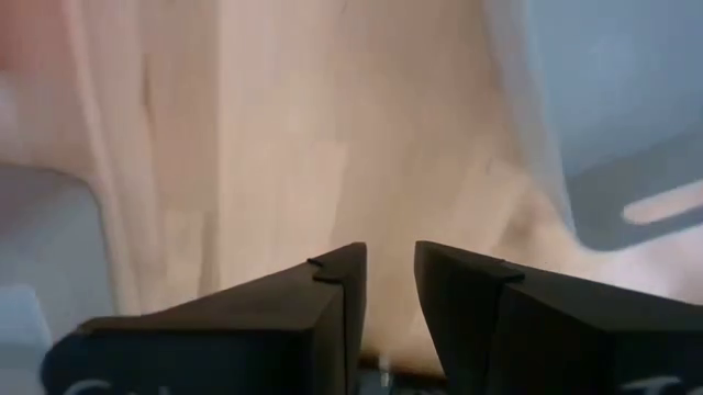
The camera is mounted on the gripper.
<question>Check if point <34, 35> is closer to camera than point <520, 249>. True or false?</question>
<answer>True</answer>
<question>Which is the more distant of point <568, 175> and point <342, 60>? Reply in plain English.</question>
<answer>My answer is point <568, 175>.</answer>
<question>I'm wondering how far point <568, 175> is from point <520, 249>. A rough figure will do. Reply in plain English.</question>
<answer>Best guess: 72 mm.</answer>
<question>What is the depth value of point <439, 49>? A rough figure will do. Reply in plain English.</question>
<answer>Around 230 mm.</answer>
